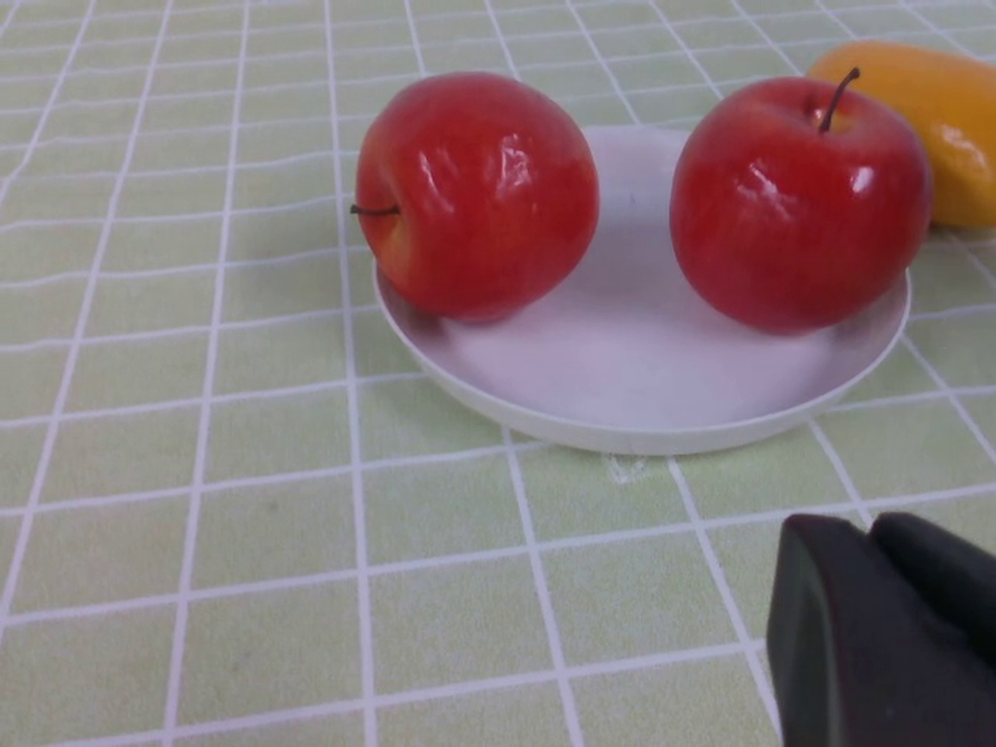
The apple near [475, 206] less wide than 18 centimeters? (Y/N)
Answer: Y.
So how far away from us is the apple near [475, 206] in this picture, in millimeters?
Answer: About 281 millimeters.
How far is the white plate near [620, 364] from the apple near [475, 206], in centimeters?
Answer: About 8 centimeters.
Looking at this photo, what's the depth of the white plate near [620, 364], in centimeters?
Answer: About 32 centimeters.
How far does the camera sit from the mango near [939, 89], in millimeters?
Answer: About 364 millimeters.
